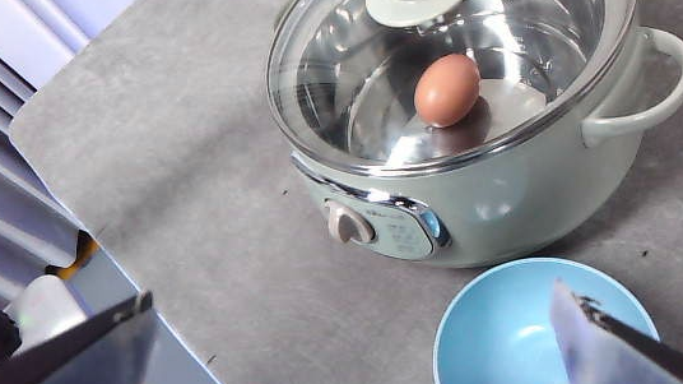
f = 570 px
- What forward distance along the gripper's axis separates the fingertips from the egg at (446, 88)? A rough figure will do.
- Measured along the approach axis, the fingertips are short of the egg at (446, 88) by 29 cm.
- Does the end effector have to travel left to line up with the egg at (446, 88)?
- No.
